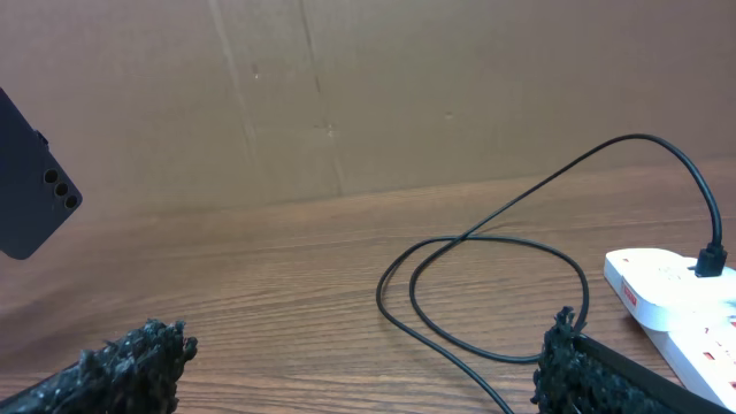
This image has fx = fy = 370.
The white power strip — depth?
25.1 cm.
